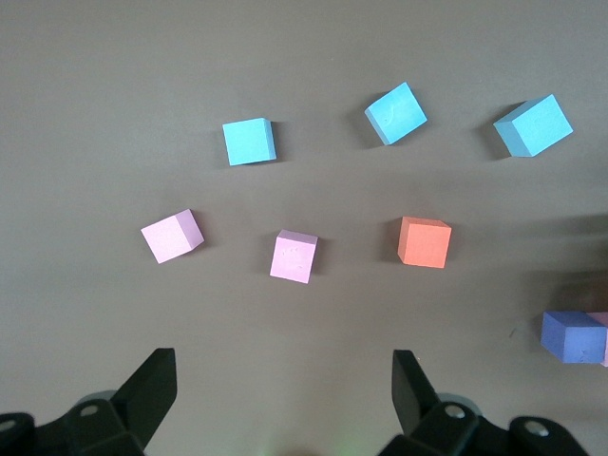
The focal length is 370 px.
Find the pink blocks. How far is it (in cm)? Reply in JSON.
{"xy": [172, 237], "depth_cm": 56.3}
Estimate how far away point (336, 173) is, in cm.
58.4
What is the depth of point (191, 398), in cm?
69.4
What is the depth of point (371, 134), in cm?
56.8
